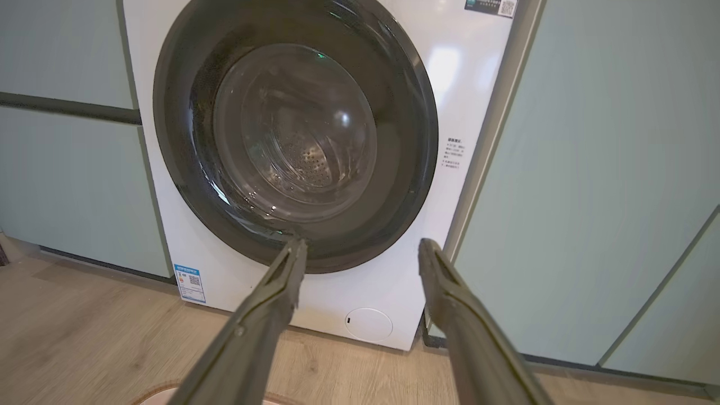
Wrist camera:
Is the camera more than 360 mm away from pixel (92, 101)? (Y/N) Y
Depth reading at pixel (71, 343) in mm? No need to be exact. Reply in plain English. I'd say 601 mm.
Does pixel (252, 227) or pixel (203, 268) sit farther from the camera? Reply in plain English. Pixel (203, 268), by depth.
